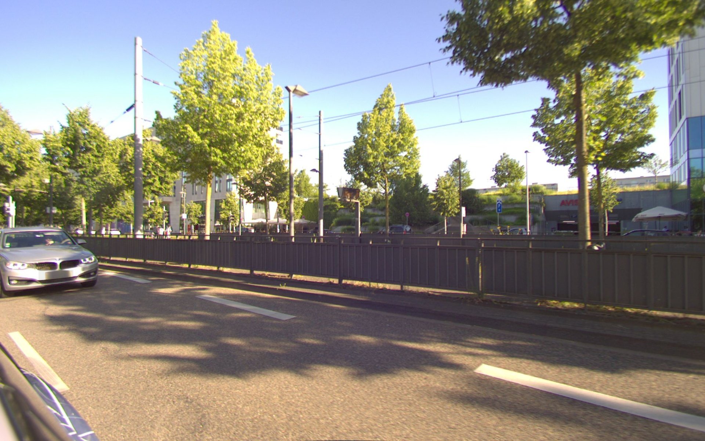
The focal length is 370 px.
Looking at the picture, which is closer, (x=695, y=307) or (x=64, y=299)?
(x=695, y=307)

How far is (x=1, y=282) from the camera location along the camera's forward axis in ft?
27.9

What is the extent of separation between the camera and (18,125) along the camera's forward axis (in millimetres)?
30618

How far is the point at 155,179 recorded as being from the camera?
37.3 m

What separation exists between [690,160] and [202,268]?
40.0 m

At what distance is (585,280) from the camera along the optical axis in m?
4.97

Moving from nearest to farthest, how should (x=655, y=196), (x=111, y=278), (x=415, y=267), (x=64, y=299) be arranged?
(x=415, y=267)
(x=64, y=299)
(x=111, y=278)
(x=655, y=196)

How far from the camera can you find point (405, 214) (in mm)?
43453

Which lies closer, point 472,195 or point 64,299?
point 64,299

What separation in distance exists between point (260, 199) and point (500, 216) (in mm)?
31415

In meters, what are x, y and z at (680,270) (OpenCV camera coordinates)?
(4.05, 0.60, 4.45)

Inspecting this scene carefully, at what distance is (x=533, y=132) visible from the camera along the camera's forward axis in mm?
16367

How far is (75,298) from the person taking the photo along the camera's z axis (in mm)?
7875

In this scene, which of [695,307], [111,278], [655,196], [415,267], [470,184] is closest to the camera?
[695,307]

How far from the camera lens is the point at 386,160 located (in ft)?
70.1

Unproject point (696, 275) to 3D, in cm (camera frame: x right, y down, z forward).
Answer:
(419, 65, 440)

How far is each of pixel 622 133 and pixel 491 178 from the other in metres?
44.7

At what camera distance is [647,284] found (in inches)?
181

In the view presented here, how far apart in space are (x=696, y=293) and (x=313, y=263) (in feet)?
19.9

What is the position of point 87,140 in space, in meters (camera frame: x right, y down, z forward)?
(-12.65, -3.75, 17.86)

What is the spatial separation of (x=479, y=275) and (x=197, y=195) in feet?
257

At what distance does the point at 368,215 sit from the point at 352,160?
3483 cm

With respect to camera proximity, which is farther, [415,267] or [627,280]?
[415,267]
